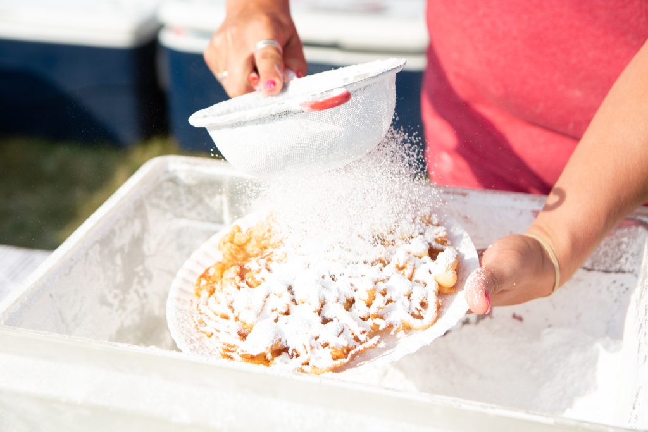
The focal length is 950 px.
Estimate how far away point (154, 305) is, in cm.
81.4
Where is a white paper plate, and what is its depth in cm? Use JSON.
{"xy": [366, 358], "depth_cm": 66.0}
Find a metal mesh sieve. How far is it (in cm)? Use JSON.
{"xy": [305, 120], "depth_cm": 66.5}
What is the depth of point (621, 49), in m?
0.778
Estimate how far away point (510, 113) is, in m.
0.866
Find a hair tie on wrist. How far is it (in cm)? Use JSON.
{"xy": [550, 258], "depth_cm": 72.3}
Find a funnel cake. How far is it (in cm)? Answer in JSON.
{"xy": [319, 295], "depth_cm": 68.4}
